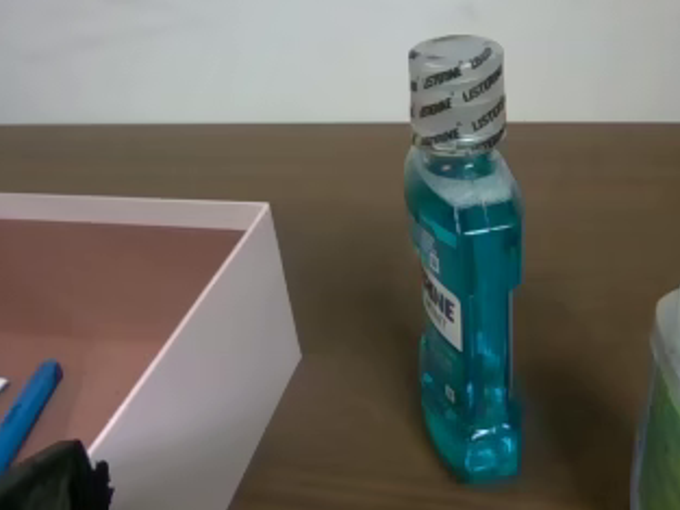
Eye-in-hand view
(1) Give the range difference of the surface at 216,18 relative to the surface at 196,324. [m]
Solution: 0.353
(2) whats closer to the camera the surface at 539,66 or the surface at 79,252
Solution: surface at 79,252
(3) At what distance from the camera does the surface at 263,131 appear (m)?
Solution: 0.654
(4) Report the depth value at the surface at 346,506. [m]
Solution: 0.295
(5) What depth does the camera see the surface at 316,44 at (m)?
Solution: 0.615
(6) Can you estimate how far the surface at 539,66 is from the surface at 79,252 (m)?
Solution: 0.393
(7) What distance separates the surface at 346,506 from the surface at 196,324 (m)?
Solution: 0.098
